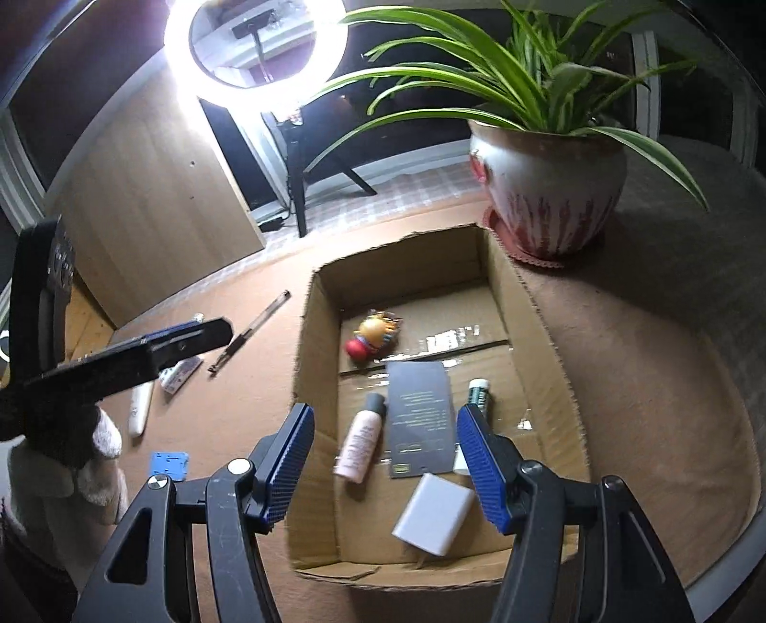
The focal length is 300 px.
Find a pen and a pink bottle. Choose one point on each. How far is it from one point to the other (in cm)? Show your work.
Pen: at (250, 333), depth ≈ 35.2 cm
Pink bottle: at (359, 442), depth ≈ 20.6 cm
Gap across the image ≈ 17.2 cm
Depth gap = 35.2 − 20.6 = 14.6 cm
Total distance = √(gap across the image² + depth gap²) = √(17.2² + 14.6²) = 22.6 cm
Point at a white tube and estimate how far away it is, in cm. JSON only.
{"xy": [141, 409], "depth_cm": 31.8}
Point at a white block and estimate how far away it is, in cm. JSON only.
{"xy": [434, 512], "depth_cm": 15.4}
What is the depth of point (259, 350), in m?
0.332
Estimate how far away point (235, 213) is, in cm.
43.8
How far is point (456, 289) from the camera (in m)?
0.286
